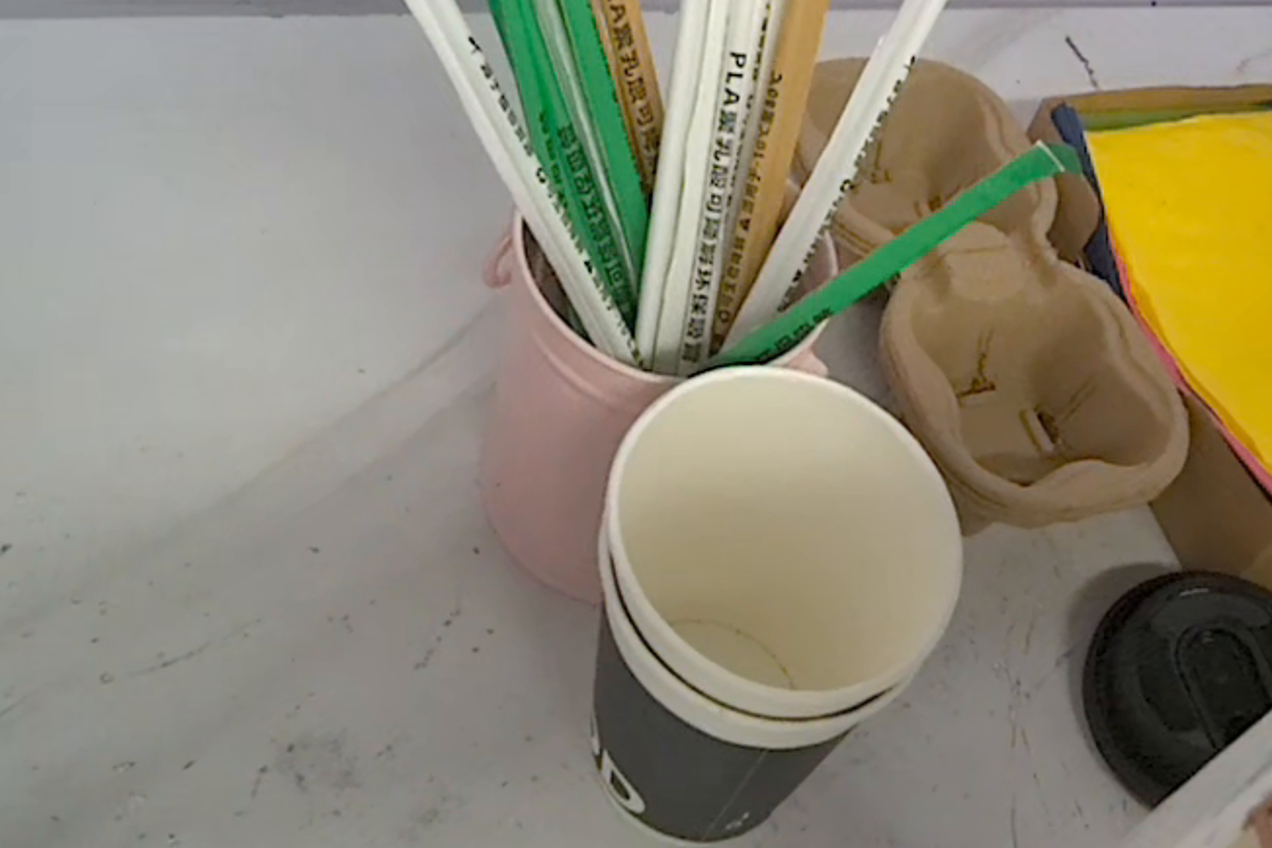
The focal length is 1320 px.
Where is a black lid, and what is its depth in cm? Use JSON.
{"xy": [1204, 649], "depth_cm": 45.8}
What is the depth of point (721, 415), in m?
0.341
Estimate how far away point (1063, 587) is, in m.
0.492
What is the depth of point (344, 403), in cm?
45.1
